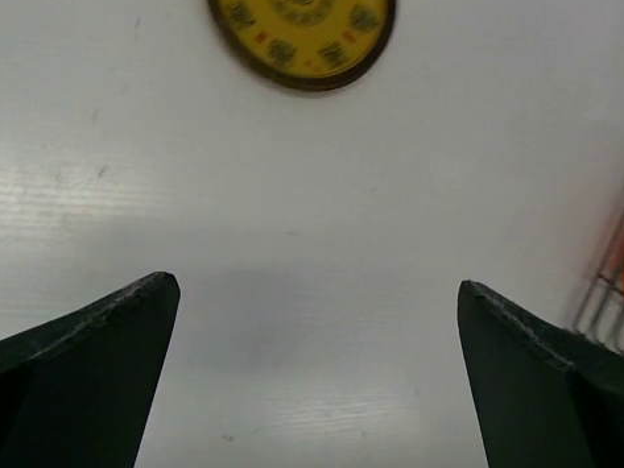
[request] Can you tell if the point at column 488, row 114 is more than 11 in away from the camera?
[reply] yes
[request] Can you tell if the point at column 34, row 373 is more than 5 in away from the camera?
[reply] no
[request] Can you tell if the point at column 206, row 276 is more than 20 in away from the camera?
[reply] no
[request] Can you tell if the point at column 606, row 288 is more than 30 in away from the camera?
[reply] no
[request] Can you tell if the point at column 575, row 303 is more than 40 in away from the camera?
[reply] no
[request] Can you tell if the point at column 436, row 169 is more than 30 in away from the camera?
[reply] no
